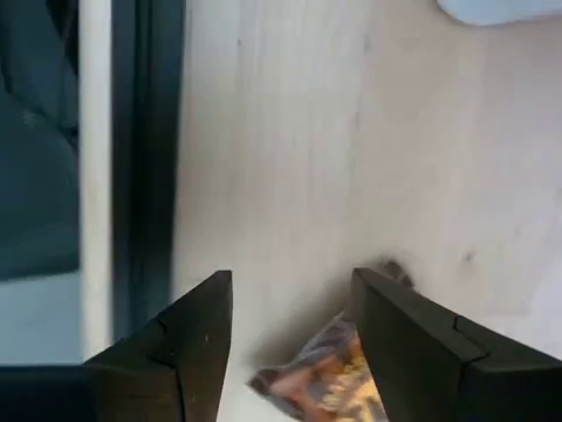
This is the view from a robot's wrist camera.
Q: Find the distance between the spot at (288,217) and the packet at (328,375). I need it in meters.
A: around 0.065 m
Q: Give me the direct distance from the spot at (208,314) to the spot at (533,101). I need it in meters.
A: around 0.160 m
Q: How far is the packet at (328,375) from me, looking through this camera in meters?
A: around 0.150 m
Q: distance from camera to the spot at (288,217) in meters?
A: around 0.146 m
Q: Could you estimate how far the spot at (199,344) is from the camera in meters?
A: around 0.068 m
